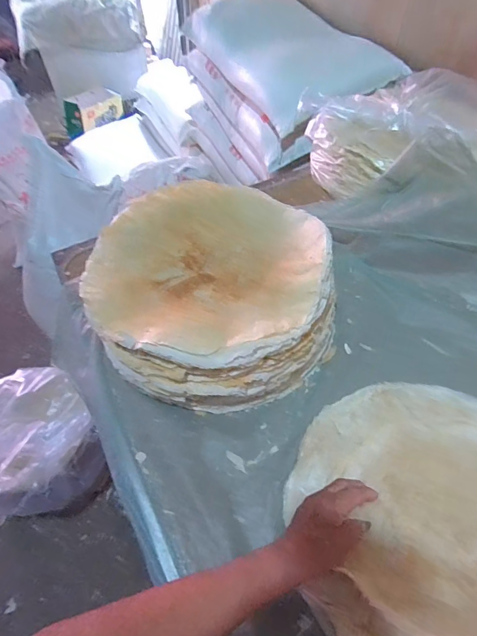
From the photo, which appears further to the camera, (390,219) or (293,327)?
(390,219)

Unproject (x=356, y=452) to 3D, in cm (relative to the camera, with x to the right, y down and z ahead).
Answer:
(15.7, 18.0, 51.4)

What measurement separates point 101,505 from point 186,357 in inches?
39.62

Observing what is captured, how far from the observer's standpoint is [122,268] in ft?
1.847

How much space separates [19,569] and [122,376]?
3.593 ft

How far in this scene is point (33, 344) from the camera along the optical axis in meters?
1.572

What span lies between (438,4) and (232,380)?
121.6cm

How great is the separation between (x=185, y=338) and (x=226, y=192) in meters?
0.325

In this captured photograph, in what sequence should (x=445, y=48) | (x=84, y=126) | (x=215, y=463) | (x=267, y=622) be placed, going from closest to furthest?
1. (x=267, y=622)
2. (x=215, y=463)
3. (x=445, y=48)
4. (x=84, y=126)

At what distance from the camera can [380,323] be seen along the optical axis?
0.661 m

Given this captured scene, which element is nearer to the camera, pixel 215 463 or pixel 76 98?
pixel 215 463

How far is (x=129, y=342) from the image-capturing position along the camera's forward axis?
473 millimetres

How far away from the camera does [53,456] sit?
921mm

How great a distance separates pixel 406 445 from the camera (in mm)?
521

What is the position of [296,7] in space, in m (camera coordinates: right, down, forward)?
(0.210, -1.125, 1.394)

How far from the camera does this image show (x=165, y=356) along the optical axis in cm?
45.3

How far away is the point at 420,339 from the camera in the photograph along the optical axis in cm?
64.5

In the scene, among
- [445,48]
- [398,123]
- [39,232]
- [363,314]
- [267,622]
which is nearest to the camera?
[267,622]

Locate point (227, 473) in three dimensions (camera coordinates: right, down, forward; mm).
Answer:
(-15, 208, 513)

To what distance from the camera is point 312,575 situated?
0.394 meters

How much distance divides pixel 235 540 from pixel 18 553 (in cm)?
113.6

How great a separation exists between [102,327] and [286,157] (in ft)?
3.122

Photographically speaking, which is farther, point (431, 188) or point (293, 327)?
point (431, 188)
